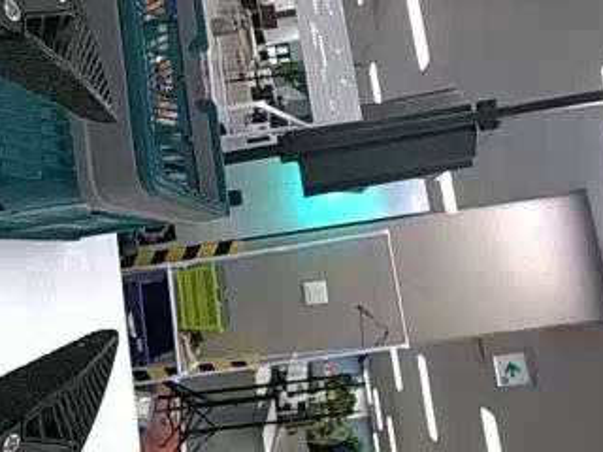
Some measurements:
(1) Depth estimate for the spot at pixel (x=419, y=153), please. Use m. Answer in JSON.
Solution: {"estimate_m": 1.66}
(2) What's the straight distance from the spot at pixel (x=419, y=153) over to the spot at pixel (x=396, y=34)? Use m. Answer in JSON.
Solution: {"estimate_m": 4.37}
(3) Work out how far the spot at pixel (x=534, y=189) is from the camera's viewpoint. Use m. Answer in JSON.
Solution: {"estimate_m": 2.79}
